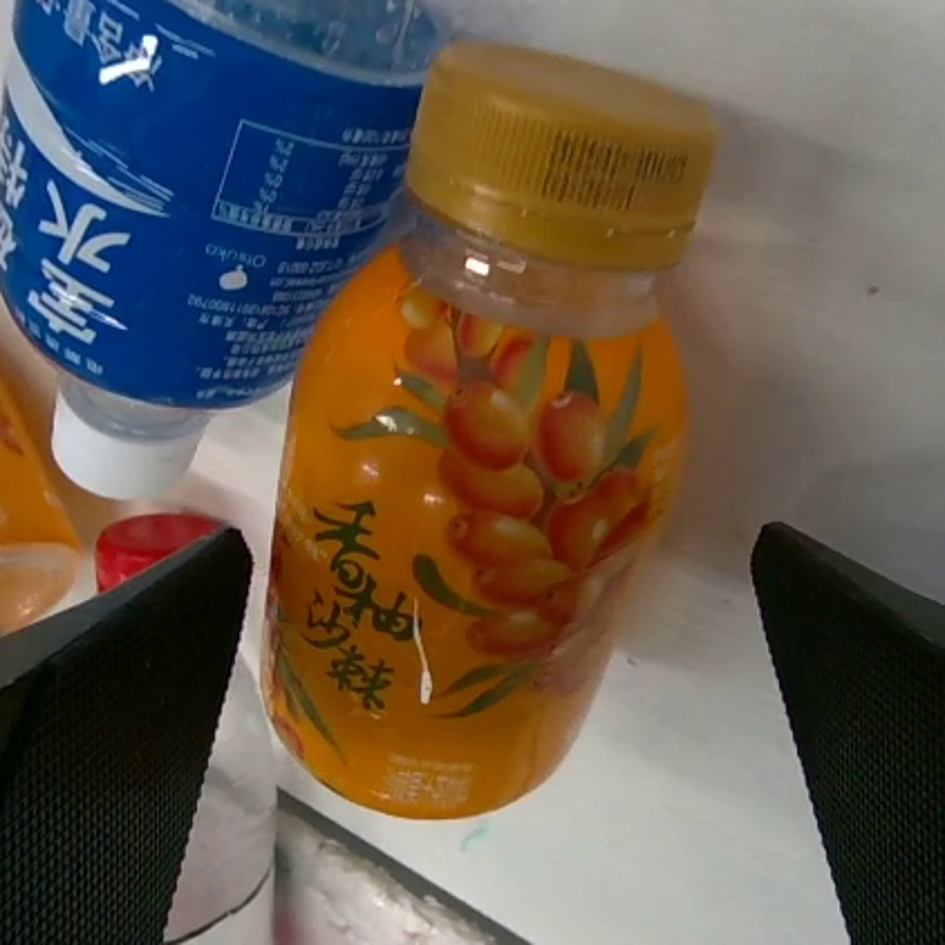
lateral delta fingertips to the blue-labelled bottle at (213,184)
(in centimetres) Should be 4.0 centimetres to the left.
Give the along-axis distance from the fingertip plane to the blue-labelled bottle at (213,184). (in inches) 0.9 inches.
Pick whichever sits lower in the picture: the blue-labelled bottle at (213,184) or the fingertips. In the picture, the fingertips appear lower than the blue-labelled bottle at (213,184).
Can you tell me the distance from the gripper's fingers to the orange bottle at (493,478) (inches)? Close to 1.6 inches.
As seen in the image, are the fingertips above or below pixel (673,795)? In the image, the fingertips are above pixel (673,795).
